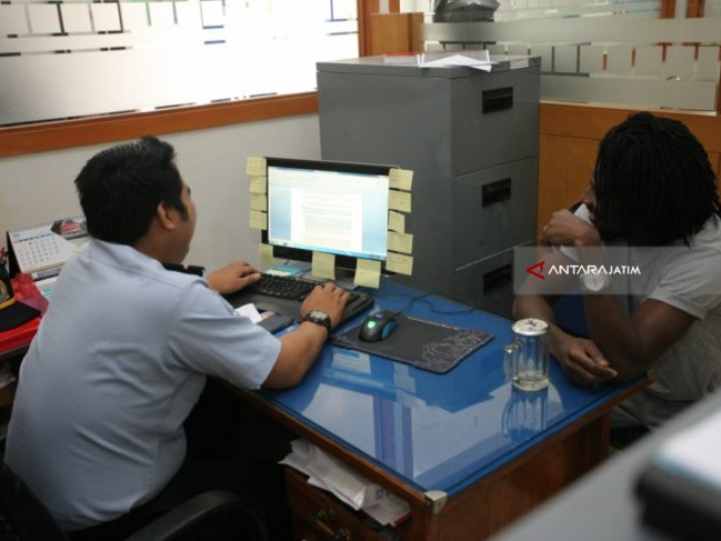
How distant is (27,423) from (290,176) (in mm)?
1015

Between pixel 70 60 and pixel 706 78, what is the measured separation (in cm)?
202

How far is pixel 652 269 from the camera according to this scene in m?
1.64

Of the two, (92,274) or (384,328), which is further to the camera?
(384,328)

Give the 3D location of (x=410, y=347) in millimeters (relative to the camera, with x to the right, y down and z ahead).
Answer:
(119, 183, 1729)

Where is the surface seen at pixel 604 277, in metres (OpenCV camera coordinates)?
(0.53, 0.01, 1.55)

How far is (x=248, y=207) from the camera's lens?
291 centimetres

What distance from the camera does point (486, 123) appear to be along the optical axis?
248 cm

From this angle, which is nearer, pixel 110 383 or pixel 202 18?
pixel 110 383

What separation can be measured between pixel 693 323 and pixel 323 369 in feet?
2.74

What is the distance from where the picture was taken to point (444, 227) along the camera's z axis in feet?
8.22

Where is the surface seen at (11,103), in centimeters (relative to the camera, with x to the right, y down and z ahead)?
(-111, -53, 234)

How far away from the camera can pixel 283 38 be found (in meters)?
2.96

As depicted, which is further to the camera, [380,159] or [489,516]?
[380,159]

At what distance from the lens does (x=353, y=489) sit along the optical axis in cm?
139

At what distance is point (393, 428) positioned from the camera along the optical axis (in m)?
1.40

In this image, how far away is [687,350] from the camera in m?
1.62

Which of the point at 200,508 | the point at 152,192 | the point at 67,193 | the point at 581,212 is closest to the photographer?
the point at 200,508

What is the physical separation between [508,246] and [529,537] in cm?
257

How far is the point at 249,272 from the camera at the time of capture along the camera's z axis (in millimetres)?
2169

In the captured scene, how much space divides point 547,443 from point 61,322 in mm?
974

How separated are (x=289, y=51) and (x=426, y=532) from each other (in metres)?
2.21

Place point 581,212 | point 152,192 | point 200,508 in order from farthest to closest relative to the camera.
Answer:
point 581,212 → point 152,192 → point 200,508
